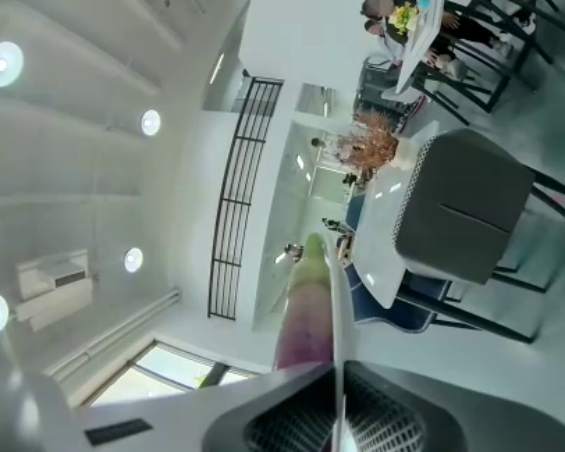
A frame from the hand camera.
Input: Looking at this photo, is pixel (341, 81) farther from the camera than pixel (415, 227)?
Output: Yep
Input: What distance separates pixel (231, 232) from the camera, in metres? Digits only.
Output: 5.12
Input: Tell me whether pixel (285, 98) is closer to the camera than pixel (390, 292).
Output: Nope
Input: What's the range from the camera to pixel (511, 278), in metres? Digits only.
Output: 0.48
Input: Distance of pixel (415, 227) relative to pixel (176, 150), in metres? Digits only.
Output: 5.79
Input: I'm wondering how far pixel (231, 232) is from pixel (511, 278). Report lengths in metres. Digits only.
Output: 5.07
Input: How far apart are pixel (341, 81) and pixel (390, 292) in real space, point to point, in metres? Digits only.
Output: 3.82
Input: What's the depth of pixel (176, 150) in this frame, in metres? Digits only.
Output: 5.10
